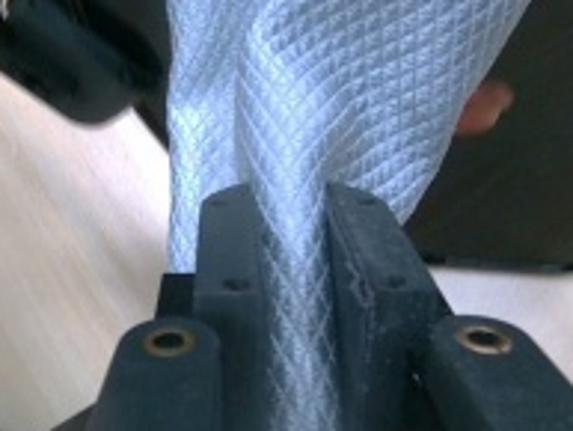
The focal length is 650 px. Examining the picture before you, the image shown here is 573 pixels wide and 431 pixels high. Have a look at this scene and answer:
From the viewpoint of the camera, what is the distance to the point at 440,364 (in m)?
0.07

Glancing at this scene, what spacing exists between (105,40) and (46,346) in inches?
4.40

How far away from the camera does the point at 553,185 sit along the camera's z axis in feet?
0.60

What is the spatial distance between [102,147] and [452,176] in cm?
13.4

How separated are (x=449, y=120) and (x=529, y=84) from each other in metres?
0.05

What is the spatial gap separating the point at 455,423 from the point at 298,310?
0.03 metres

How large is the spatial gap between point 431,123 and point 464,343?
50mm

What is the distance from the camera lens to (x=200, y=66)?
11.2cm

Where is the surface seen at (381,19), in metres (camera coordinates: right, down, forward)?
(0.014, -0.030, 0.099)

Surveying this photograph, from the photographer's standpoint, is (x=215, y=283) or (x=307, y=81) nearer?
(x=215, y=283)

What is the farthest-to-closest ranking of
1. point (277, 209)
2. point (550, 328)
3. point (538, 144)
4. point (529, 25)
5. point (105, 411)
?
point (550, 328) → point (538, 144) → point (529, 25) → point (277, 209) → point (105, 411)

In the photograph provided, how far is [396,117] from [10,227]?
174mm

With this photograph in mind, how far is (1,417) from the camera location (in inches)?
8.04

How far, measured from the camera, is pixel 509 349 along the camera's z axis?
0.07 metres

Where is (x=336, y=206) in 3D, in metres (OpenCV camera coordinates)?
(0.007, -0.001, 0.092)

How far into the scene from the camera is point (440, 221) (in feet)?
0.66

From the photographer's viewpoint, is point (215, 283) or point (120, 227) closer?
point (215, 283)

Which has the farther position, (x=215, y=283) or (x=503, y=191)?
(x=503, y=191)

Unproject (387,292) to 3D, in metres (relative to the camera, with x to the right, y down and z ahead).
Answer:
(0.011, 0.009, 0.074)

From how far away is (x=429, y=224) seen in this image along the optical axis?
0.20 meters

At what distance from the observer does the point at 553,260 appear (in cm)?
21.8

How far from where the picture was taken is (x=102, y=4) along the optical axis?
149mm

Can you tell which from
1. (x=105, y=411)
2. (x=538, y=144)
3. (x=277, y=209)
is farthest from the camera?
(x=538, y=144)
